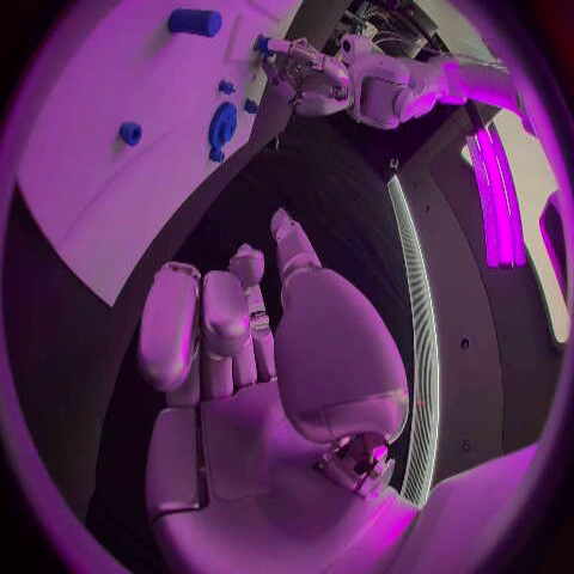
Okay, how far behind pixel (197, 194) does pixel (407, 341) sit? Answer in inches. Digits only. 30.8
If I'm looking through this camera, how far away is pixel (185, 175)? Answer in inches. Digits only. 7.2
Report the depth value at pixel (281, 140). Answer in inches. Digits only. 49.6
Camera-to-pixel (358, 270) range? Answer in inches. Digits only. 40.7
Depth to pixel (199, 141), please. Answer in inches. Digits only. 6.6
Quick one: depth of pixel (148, 240)? Answer in inches. Digits only. 6.5
